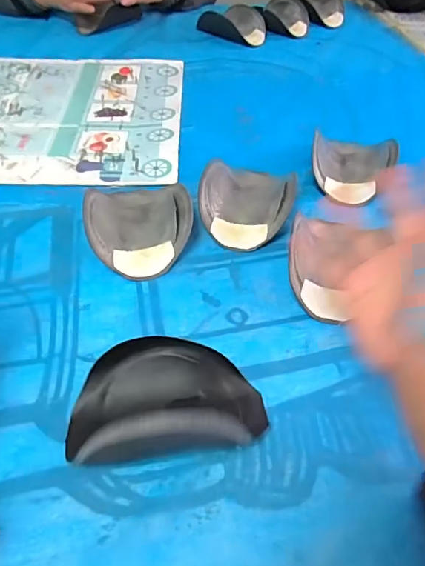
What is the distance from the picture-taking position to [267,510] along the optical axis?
1.069 ft

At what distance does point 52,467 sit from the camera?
34.8 cm

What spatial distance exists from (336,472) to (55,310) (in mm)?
296

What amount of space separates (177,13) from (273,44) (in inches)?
11.44

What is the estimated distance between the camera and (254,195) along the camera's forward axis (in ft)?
1.856

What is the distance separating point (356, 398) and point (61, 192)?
427 mm

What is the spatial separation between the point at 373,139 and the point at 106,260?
469mm

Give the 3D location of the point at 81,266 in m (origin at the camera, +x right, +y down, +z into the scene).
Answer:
(-0.141, -0.018, 0.490)

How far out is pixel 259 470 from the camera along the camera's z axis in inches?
13.55

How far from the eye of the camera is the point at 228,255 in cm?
50.4

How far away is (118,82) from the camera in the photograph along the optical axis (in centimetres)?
81.1

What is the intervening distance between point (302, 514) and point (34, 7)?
1.147 m

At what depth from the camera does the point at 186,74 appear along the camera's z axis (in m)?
0.838

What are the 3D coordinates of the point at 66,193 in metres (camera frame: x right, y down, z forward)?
(-0.185, -0.113, 0.574)

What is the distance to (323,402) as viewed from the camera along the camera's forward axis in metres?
0.384

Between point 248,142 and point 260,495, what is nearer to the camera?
point 260,495

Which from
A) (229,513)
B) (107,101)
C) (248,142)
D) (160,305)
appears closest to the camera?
(229,513)

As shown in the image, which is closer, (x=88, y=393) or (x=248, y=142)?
(x=88, y=393)

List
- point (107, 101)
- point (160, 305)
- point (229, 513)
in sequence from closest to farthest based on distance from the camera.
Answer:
1. point (229, 513)
2. point (160, 305)
3. point (107, 101)

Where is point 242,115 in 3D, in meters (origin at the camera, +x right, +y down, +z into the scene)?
(0.049, -0.271, 0.725)

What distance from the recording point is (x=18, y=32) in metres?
0.987

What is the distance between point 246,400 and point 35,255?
28.8 centimetres

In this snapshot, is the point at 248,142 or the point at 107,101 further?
the point at 107,101
